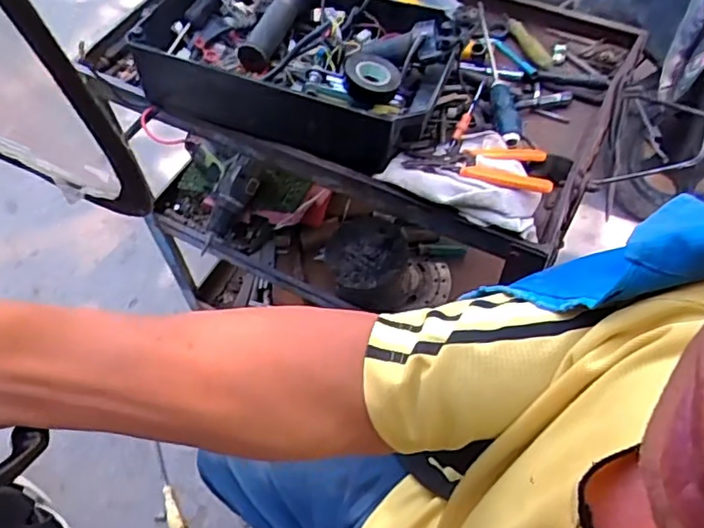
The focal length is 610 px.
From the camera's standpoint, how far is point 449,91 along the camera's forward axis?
75.4 centimetres

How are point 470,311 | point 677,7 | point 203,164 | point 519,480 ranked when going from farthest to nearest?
1. point 677,7
2. point 203,164
3. point 470,311
4. point 519,480

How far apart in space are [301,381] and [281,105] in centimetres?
37.2

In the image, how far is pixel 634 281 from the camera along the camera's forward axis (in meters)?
0.27

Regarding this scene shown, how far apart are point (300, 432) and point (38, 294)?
4.196 feet

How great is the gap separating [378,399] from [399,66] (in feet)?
1.48

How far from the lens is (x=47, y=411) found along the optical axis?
28.9 cm

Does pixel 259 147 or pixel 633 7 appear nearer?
pixel 259 147

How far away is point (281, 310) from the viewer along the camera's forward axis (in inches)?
15.14

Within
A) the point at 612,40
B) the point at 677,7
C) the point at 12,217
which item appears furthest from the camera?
the point at 12,217

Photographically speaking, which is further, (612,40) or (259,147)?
(612,40)

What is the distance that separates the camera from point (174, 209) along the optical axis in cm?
103.2

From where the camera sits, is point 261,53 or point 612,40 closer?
point 261,53

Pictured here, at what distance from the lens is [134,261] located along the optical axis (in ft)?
4.42

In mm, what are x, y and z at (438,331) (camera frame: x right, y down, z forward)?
(52, 41, 365)

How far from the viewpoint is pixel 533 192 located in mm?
600

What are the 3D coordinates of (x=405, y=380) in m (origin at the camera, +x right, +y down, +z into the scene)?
(0.032, 0.070, 0.362)

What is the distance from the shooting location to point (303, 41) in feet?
2.24

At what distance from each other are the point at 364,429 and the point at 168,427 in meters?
0.12

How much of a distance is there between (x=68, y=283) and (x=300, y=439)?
120.7 cm

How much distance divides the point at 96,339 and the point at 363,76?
1.464 feet

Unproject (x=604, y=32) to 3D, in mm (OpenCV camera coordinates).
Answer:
(333, -305, 799)

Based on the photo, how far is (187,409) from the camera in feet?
1.05
